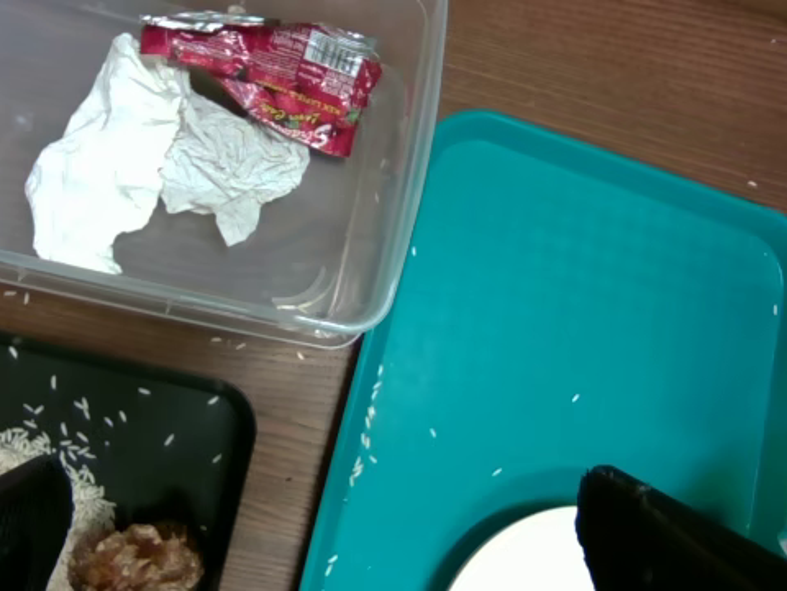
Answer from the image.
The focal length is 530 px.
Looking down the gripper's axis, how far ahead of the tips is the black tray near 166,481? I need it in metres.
Roughly 0.154 metres ahead of the tips.
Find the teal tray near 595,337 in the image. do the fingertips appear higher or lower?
The fingertips are lower in the image.
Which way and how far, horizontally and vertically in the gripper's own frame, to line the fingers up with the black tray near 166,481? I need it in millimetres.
It's 90 millimetres left and 155 millimetres down in the gripper's frame.
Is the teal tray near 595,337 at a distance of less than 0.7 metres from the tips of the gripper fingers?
Yes.
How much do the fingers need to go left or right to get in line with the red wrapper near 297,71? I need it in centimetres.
I'd say 1.7 centimetres left.
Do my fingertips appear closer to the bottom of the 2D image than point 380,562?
No.
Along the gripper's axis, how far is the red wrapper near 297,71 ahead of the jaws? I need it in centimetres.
27.1 centimetres ahead.
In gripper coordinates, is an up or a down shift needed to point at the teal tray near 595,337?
In gripper coordinates, the vertical direction toward the teal tray near 595,337 is down.
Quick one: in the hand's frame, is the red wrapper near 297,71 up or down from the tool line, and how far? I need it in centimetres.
Go 5.3 centimetres up.
